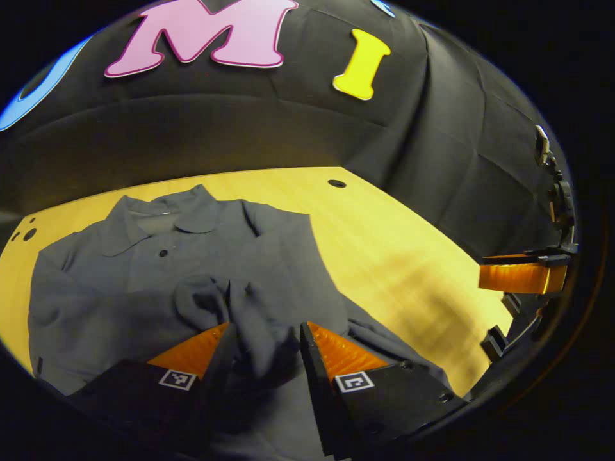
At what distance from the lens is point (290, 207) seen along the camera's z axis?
1.351 ft

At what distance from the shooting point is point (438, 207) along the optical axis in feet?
2.08

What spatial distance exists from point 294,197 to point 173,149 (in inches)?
12.22

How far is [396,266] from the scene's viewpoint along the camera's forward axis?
12.98 inches

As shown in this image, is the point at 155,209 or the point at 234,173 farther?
the point at 234,173

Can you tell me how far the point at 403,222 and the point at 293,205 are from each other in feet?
0.89

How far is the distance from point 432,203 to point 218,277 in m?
0.70

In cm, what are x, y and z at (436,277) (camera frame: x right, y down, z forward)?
(25.1, 9.6, 32.6)

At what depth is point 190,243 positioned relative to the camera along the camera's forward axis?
0.25 metres

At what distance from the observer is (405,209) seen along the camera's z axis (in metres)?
0.53

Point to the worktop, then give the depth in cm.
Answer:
(406,256), 35.9 cm

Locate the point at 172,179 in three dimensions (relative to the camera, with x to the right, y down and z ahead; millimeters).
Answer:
(-334, -151, 419)

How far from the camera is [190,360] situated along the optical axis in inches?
2.84

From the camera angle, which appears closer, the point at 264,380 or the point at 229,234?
the point at 264,380

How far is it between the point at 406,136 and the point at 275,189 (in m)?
0.46

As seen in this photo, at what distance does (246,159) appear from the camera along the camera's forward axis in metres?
0.48

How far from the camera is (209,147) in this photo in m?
0.40

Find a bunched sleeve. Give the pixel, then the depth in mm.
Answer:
(246, 314), 181 mm

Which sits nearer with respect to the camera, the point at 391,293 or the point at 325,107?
the point at 391,293
